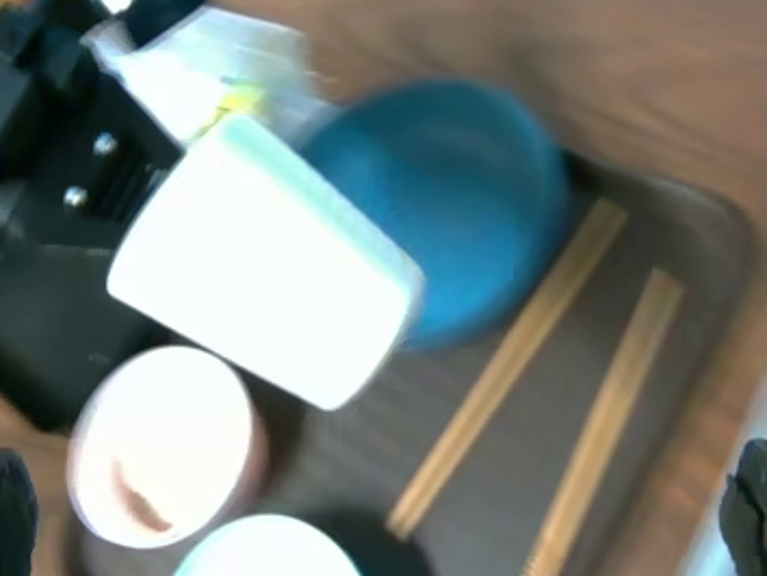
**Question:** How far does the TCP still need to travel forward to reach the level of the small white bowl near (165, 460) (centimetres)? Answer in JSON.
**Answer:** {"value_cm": 28}

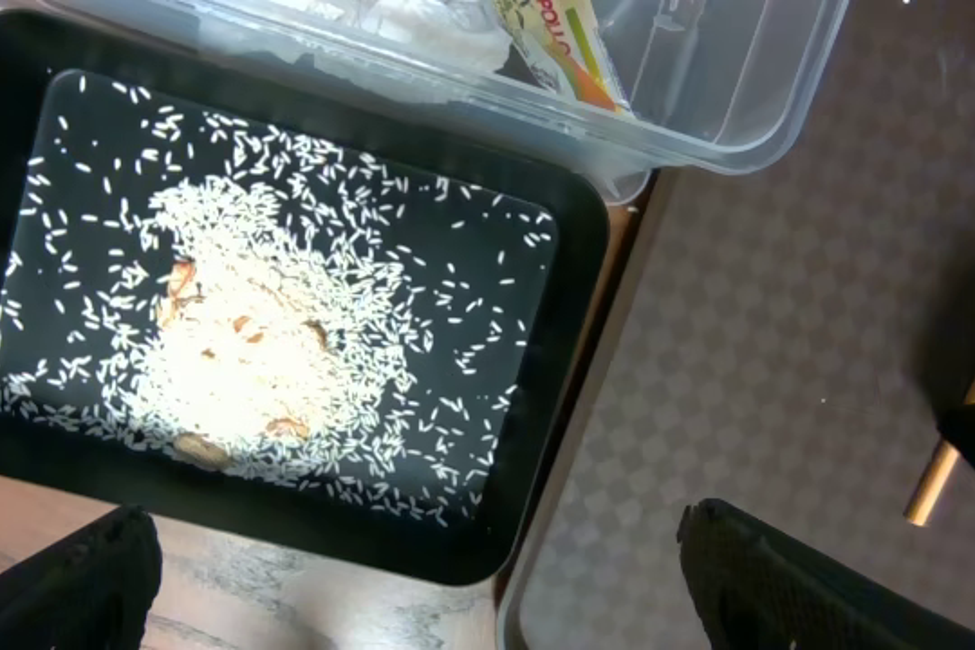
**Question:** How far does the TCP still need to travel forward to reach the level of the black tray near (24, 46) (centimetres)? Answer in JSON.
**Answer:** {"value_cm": 20}

